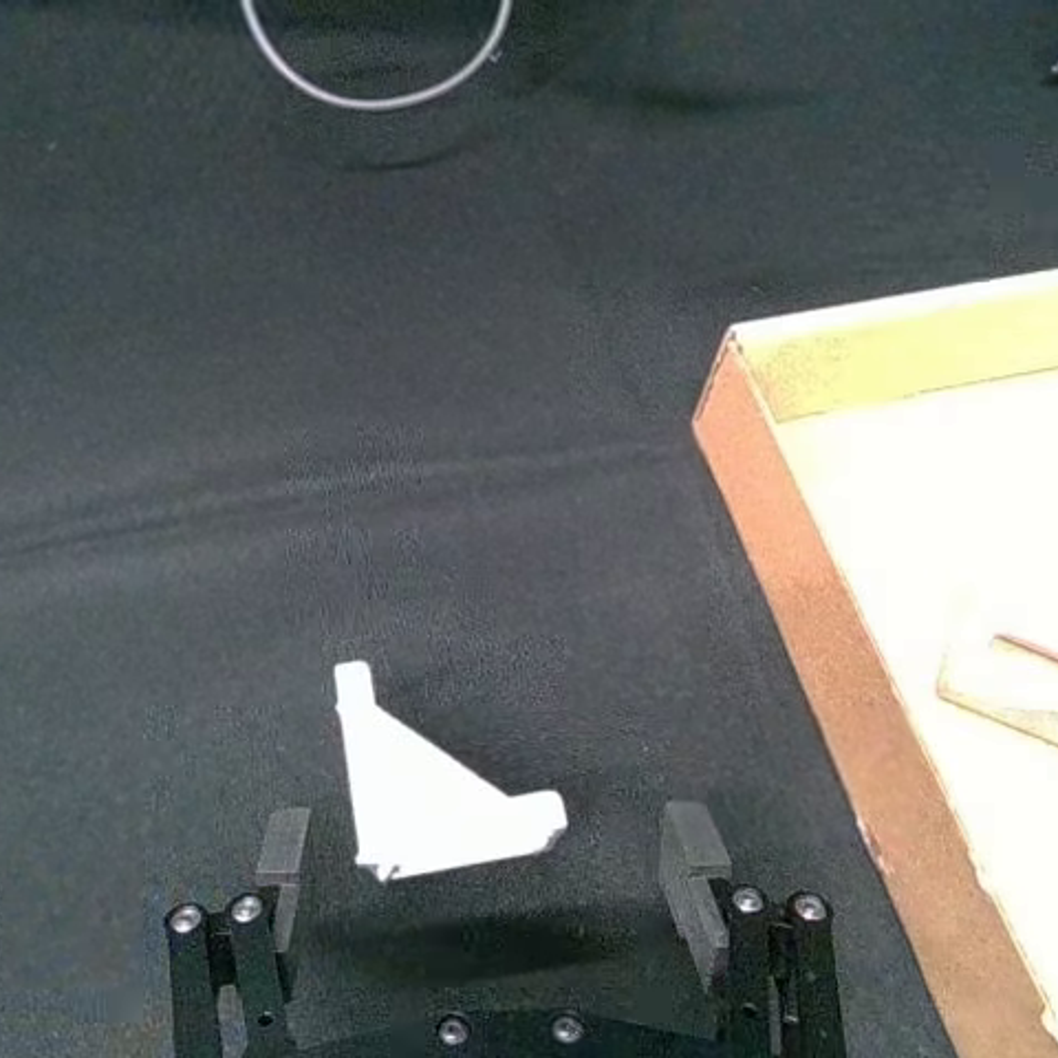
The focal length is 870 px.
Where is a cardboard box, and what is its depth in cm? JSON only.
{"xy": [918, 452], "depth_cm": 24.2}
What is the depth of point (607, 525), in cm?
23.2
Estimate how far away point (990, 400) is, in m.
0.250
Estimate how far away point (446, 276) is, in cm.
27.4
